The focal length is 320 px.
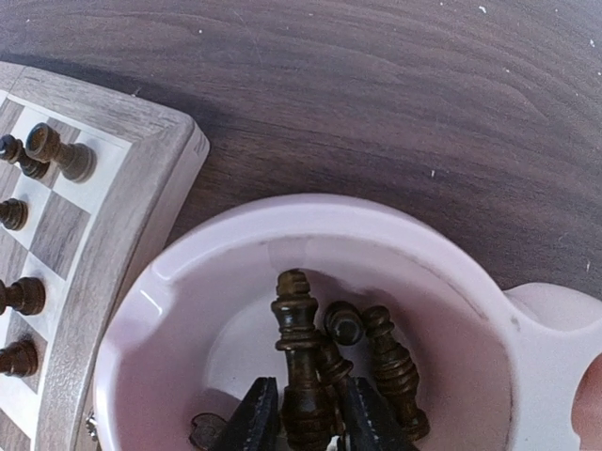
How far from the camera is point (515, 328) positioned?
0.074m

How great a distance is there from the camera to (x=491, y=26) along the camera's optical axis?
15.5 centimetres

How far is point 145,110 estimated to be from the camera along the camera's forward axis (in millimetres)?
118

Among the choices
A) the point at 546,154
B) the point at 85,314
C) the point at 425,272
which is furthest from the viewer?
the point at 546,154

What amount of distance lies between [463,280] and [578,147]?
0.150 m

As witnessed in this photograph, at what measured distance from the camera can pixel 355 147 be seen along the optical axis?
0.139m

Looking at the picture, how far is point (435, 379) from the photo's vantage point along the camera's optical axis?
0.105 m

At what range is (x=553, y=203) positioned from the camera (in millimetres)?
133

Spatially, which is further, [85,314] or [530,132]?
[530,132]

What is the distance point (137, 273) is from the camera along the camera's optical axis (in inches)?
4.52

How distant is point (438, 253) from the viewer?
79mm

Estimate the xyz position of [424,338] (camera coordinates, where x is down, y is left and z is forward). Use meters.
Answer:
(0.043, -0.044, 0.108)

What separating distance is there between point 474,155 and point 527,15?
14.6 cm

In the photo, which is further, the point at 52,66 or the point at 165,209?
the point at 52,66

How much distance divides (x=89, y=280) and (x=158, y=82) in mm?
108

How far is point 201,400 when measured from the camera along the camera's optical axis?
0.368 ft

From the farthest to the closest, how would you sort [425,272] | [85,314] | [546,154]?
1. [546,154]
2. [85,314]
3. [425,272]

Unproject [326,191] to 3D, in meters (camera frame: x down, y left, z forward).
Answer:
(-0.014, -0.009, 0.135)

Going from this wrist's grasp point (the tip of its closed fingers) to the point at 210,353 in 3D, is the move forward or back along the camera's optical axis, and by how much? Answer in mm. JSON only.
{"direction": "forward", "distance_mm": 25}

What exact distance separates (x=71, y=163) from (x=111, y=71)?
87 mm

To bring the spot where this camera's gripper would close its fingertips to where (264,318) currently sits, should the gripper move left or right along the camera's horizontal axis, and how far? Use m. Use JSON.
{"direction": "left", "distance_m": 0.018}

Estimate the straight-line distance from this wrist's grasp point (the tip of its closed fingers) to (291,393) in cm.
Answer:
1.2

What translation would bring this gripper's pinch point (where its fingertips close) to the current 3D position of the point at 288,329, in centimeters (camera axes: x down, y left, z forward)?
(-2.2, 0.7, 0.2)

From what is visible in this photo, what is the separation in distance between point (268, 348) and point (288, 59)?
5.39 inches

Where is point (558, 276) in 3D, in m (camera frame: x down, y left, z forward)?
(0.027, -0.129, 0.126)

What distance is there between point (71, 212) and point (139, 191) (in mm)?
37

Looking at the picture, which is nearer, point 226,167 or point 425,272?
point 425,272
